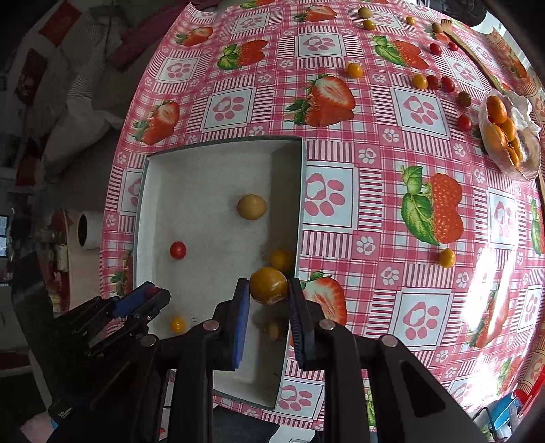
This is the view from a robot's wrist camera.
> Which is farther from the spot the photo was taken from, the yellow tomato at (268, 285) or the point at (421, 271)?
The point at (421, 271) is the more distant one.
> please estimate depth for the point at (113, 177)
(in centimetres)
I'd say 23.6 centimetres.
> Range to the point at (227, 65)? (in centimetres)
25.6 centimetres from the camera.
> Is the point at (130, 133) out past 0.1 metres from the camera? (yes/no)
Yes.
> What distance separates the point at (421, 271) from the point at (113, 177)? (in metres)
0.404 metres or so.
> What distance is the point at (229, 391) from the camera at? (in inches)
Maybe 7.8 inches.
